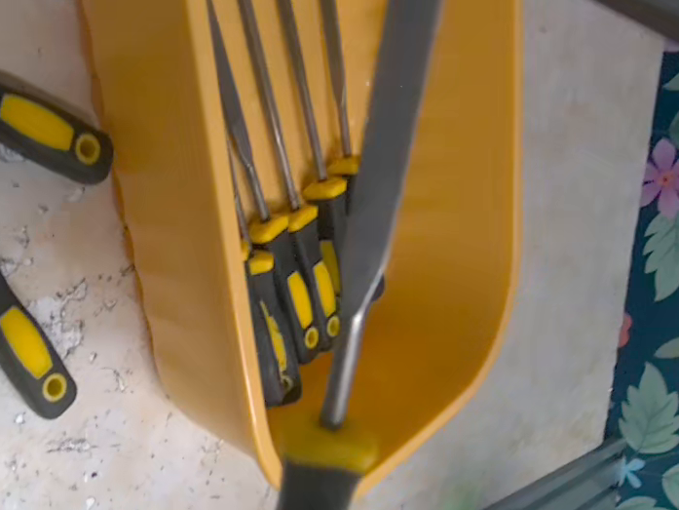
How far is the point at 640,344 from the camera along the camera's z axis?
0.69 m

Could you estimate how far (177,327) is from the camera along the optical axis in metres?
0.21

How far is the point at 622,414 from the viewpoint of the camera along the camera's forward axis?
2.287 feet

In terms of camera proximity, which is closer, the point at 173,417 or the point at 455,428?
the point at 173,417

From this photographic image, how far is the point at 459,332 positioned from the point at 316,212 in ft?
0.26

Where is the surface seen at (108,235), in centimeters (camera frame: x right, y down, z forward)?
(-7.9, -0.6, 21.3)

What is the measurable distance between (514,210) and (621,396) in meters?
0.47

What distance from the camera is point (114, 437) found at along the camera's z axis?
0.724 ft

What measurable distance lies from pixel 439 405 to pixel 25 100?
0.606 feet

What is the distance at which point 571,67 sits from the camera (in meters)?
0.50

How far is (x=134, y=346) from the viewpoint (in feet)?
0.74

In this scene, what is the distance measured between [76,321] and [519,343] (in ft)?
1.15

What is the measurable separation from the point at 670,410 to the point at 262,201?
1.808 ft

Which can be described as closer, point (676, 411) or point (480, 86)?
point (480, 86)

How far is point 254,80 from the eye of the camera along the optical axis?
0.850ft

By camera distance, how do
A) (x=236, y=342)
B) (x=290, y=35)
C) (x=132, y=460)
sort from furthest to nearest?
(x=290, y=35)
(x=132, y=460)
(x=236, y=342)

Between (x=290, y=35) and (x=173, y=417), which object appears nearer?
(x=173, y=417)

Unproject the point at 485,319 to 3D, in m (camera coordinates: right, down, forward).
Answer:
(0.058, 0.027, 0.298)

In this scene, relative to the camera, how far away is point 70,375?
191mm

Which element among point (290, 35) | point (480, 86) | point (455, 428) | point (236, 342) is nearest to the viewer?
point (236, 342)

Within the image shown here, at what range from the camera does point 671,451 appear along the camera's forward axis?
677mm

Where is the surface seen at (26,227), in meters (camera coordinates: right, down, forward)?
(-0.097, -0.008, 0.189)

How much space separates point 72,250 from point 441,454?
0.28m
